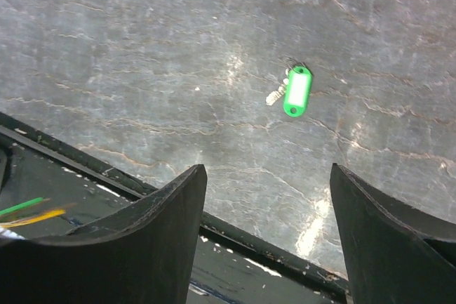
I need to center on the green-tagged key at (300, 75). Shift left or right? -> Confirmed: right.
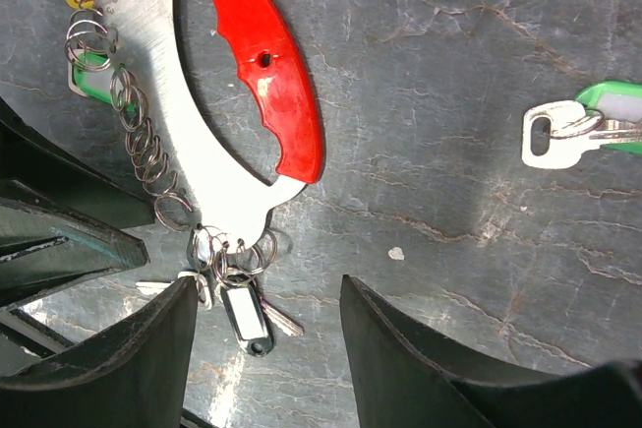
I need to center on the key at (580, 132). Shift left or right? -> Confirmed: right.
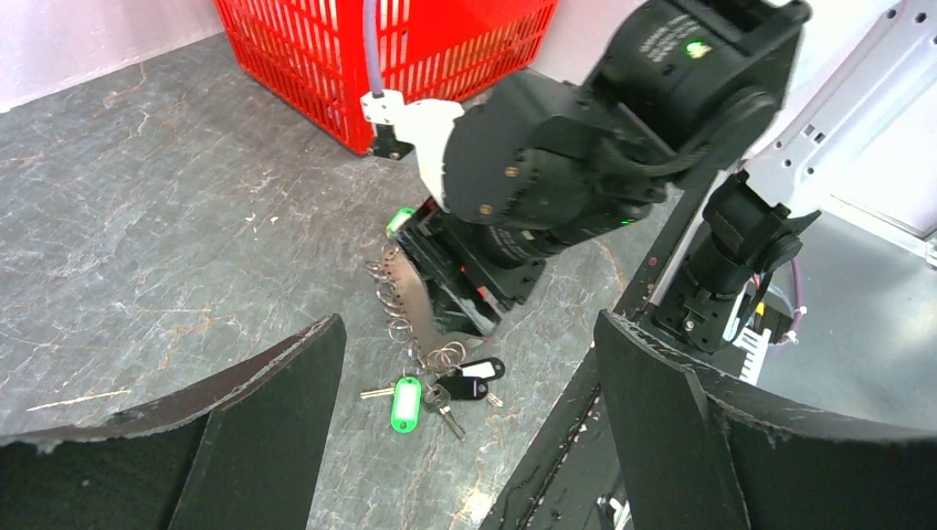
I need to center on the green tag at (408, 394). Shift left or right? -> Confirmed: left.
